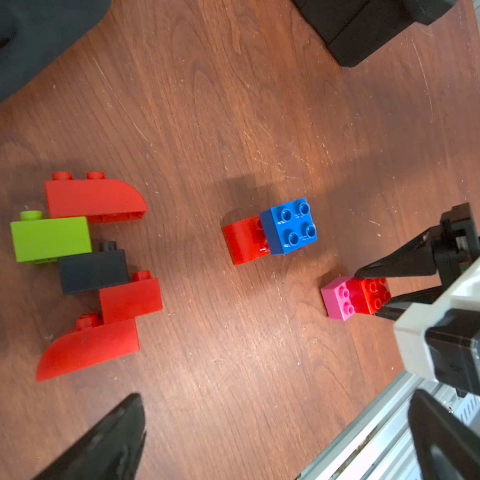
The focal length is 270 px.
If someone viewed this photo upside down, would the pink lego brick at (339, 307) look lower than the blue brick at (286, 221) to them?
No.
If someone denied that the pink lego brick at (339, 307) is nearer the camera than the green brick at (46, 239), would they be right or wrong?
Right.
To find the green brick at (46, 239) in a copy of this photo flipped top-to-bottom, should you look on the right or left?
Left.
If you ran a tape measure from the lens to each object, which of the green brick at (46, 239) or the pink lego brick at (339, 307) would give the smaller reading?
The green brick.
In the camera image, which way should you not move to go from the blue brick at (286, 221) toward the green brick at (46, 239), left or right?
Right.
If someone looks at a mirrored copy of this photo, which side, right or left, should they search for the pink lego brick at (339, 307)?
Left.
